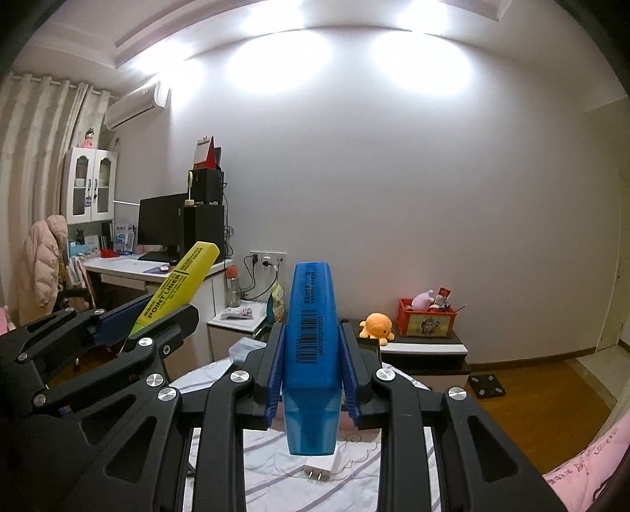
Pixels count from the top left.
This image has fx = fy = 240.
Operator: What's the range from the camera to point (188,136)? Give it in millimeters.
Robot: approx. 1481 mm
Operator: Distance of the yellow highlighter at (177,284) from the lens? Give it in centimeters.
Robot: approx. 13.3 cm
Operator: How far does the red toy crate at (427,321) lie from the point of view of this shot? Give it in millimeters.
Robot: approx. 1226 mm
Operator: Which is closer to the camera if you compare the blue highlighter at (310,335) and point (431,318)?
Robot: the blue highlighter at (310,335)
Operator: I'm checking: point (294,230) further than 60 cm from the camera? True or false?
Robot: true
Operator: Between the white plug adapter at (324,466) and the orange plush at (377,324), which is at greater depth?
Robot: the orange plush
